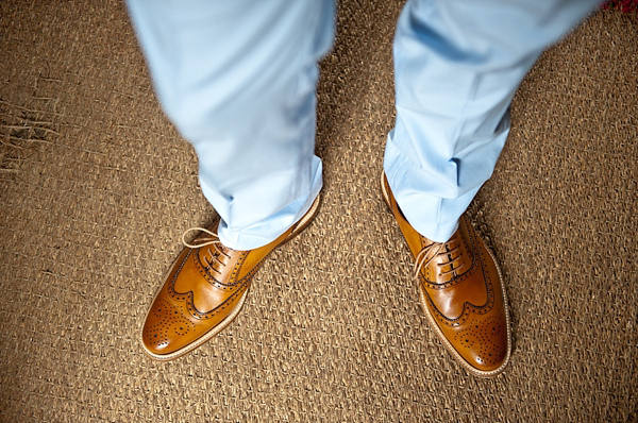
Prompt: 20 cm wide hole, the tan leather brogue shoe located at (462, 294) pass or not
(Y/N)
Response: Y

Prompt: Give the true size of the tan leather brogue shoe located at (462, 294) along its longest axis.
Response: roughly 29.0 cm

